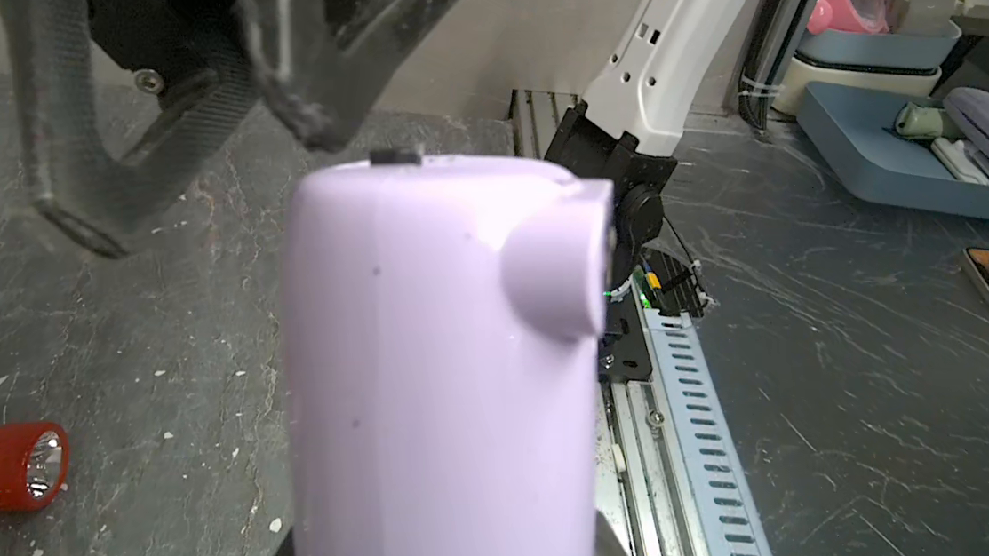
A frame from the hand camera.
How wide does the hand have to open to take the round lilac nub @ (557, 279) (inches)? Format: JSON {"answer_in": 0.4}
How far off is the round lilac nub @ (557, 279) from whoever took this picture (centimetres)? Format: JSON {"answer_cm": 5.8}
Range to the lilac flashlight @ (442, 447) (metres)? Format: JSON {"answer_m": 0.061}
